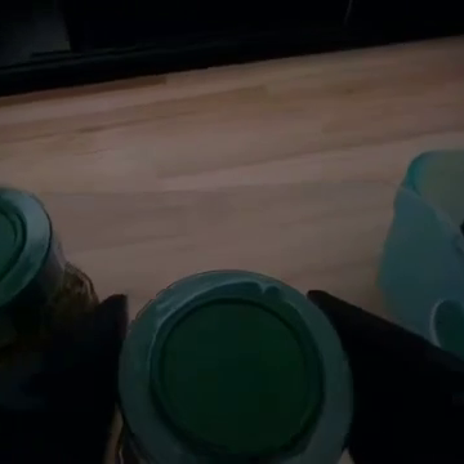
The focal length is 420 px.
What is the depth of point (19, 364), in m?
0.066
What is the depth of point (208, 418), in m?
0.074
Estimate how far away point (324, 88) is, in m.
0.348
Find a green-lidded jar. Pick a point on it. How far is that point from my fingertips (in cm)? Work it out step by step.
Where the fingertips would meet: pixel (218, 309), depth ≈ 11.0 cm
Green-lidded jar: pixel (231, 367), depth ≈ 7.8 cm
Forward = object depth - fingertip depth = 7.8 - 11.0 = -3.2 cm
Right of the fingertips ≈ 0.0 cm
Down from the fingertips ≈ 0.6 cm
Total distance = √(forward² + right² + down²) = √((-3.2)² + 0.0² + 0.6²) = 3.3 cm
